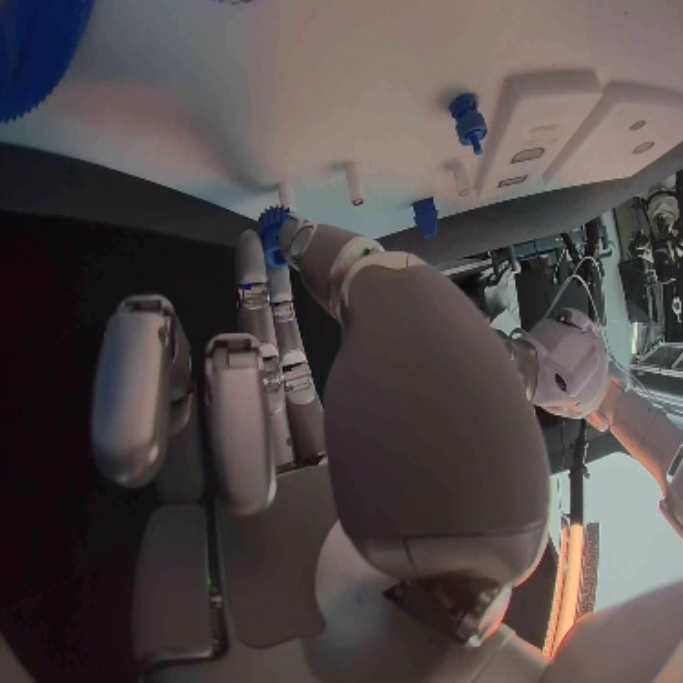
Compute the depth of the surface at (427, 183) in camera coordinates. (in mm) 166
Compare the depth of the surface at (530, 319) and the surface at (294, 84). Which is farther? surface at (530, 319)
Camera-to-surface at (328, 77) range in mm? 71
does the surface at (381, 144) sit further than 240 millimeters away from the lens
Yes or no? no
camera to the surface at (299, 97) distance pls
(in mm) 78
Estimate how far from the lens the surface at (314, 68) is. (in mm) 66
